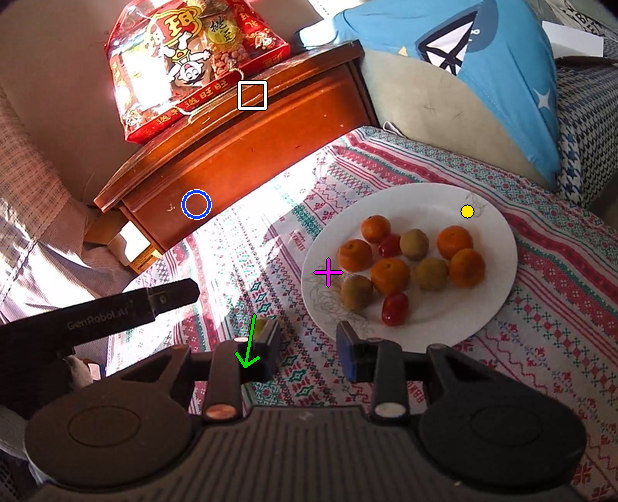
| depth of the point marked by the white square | 35.8cm |
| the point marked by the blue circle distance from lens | 43.6cm |
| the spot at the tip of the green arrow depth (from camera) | 9.0cm |
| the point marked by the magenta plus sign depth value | 27.7cm |
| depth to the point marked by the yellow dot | 24.8cm |
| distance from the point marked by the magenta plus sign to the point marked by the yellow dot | 15.1cm |
